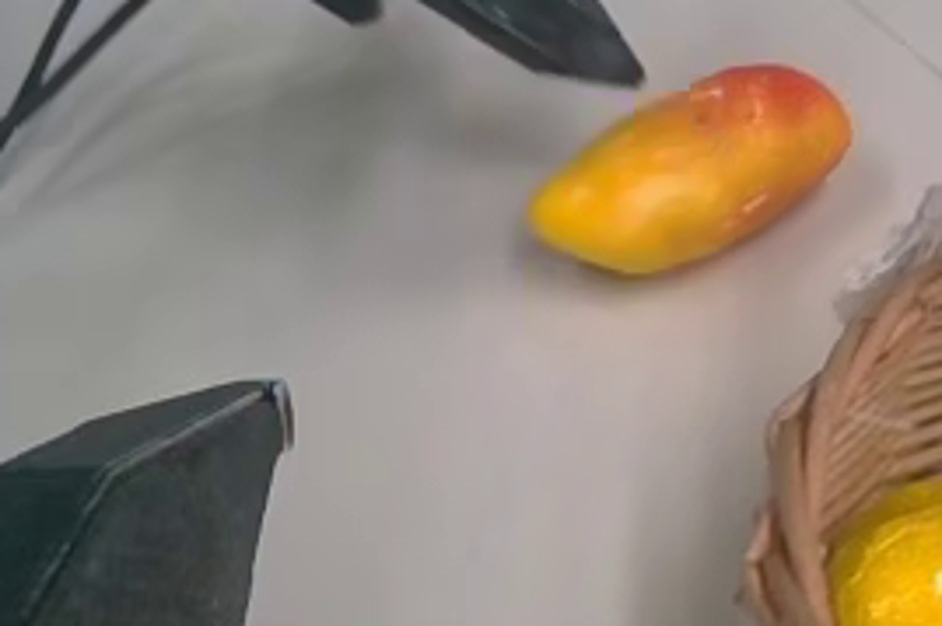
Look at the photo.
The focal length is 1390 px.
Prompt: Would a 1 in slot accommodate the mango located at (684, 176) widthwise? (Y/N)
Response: N

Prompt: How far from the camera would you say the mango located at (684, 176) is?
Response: Somewhere near 403 mm.

